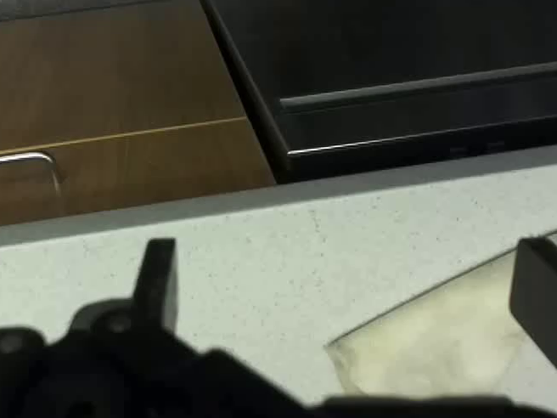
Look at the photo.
> Work out how far the surface at (127, 361) is from the camera's viewpoint.
104 millimeters
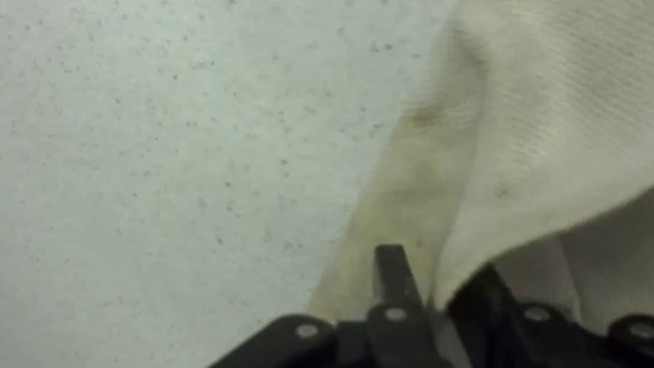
> Work out how far the surface at (500, 73) is from the camera's viewpoint.
155 millimeters
